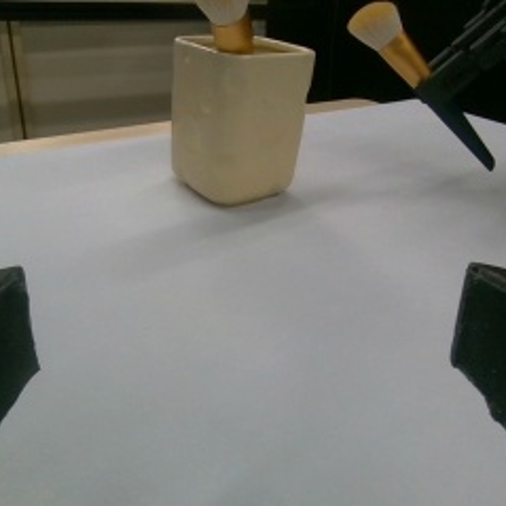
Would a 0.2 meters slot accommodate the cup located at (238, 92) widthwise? yes
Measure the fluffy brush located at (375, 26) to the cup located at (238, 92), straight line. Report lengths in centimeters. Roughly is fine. Best guess: 12 centimeters.
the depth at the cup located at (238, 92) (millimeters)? Close to 299 millimeters.
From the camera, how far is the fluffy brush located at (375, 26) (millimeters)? About 333 millimeters from the camera.
